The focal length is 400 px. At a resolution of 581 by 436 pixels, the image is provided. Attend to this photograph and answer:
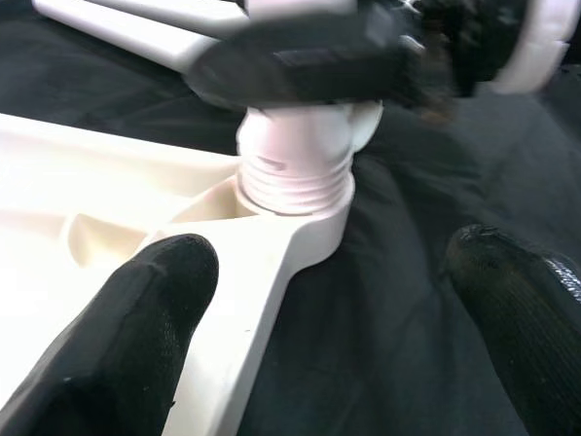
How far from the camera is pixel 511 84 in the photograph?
11.0 centimetres

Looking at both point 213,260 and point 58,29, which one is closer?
point 213,260

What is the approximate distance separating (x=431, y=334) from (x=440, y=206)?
9.4 centimetres

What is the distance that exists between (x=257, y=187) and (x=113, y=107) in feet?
0.601

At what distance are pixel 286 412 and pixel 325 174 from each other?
0.100 metres

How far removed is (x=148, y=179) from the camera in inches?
8.30

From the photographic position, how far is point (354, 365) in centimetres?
16.7

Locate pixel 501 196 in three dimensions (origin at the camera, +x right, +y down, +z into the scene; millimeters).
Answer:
(137, -14, 251)

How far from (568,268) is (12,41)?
467 mm

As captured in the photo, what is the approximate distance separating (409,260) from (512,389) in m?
0.138

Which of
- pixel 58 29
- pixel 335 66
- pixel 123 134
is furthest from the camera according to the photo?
pixel 58 29

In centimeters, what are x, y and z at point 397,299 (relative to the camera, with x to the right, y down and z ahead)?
(5.3, 4.0, 19.2)

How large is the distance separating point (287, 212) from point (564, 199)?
191mm

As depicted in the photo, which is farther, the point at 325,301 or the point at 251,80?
the point at 325,301

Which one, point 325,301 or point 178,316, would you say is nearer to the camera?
point 178,316

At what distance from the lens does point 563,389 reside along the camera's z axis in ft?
0.196

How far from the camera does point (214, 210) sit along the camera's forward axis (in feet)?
0.640

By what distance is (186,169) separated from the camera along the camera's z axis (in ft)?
0.670

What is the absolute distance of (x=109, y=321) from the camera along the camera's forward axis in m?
0.063

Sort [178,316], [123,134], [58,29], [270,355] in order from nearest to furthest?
[178,316], [270,355], [123,134], [58,29]

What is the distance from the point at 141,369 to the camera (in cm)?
6.4

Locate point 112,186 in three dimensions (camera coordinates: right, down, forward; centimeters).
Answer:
(-9.5, -1.7, 21.2)

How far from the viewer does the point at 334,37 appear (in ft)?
0.323
